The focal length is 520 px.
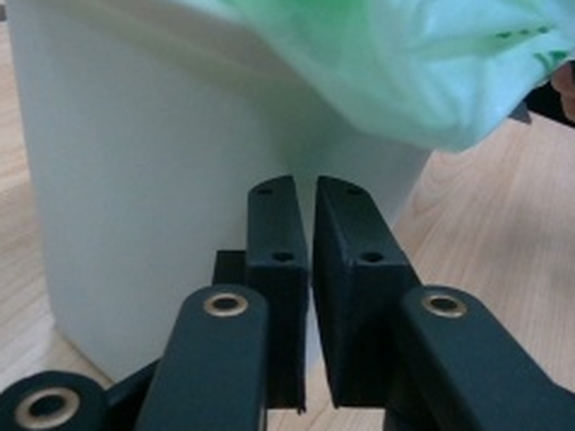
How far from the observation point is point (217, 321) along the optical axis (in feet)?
0.217

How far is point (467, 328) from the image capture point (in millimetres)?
67

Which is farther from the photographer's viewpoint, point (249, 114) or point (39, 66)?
point (39, 66)

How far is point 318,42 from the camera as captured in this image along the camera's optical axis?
8.7cm

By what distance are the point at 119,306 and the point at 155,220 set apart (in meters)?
0.052

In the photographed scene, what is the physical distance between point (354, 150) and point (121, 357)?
0.124 m

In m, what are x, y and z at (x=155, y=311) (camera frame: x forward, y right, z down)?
(0.162, -0.042, 0.030)

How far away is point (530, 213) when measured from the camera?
36.5cm

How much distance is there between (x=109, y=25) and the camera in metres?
0.099

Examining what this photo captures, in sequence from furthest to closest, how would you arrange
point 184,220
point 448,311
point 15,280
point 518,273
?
point 518,273 > point 15,280 > point 184,220 > point 448,311

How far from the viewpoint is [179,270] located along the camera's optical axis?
0.468 ft

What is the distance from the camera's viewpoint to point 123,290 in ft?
0.539

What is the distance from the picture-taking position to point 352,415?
21.5 cm

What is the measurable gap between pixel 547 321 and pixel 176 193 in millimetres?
237

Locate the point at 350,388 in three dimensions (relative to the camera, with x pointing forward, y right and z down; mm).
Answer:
(82, 10, 27)

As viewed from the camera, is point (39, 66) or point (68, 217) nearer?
point (39, 66)

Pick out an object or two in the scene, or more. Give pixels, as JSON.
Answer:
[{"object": "drooping hem", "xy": [419, 39]}]

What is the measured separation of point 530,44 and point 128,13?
0.085 metres
